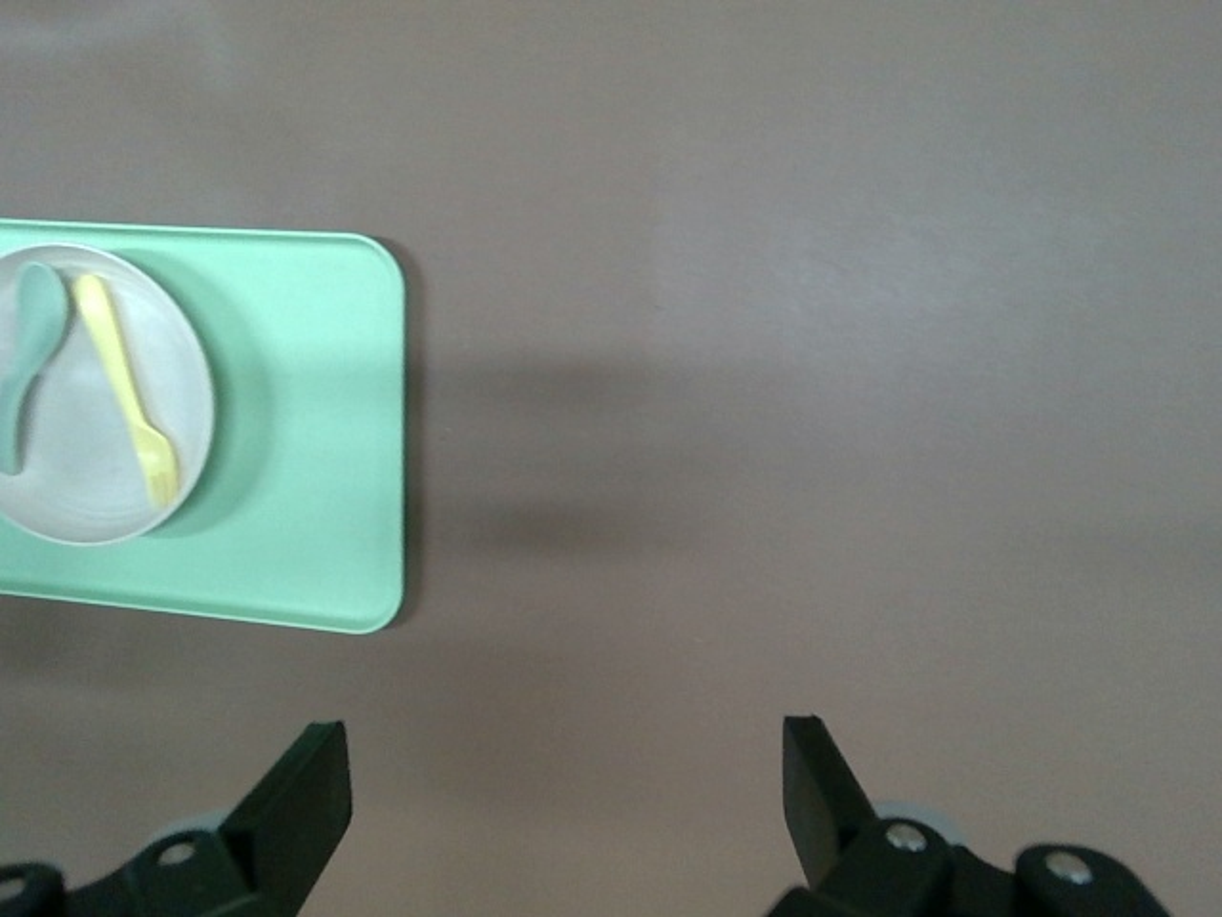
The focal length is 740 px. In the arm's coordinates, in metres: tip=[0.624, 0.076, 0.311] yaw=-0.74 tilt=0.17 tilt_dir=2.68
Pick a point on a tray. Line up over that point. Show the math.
Tray: pixel (287, 535)
Going straight down, the gripper lands at: (672, 476)
Error right in the image ≈ -0.265 m
Error up in the image ≈ -0.045 m
Image right, in the arm's axes = (cos(yaw), sin(yaw)) = (cos(-0.74), sin(-0.74)) = (0.738, -0.674)
Image up, in the arm's axes = (-sin(yaw), cos(yaw)) = (0.674, 0.738)
Move = error right × image right + error up × image up = -0.265 × (0.738, -0.674) + (-0.045) × (0.674, 0.738) = (-0.226, 0.145) m
New position = tip + move = (0.624, 0.076) + (-0.226, 0.145) = (0.398, 0.221) m
Distance to move = √((-0.226)² + 0.145²) = 0.269 m
Lined up before moving (within 0.02 m)? 0.269 ≥ 0.02, so no
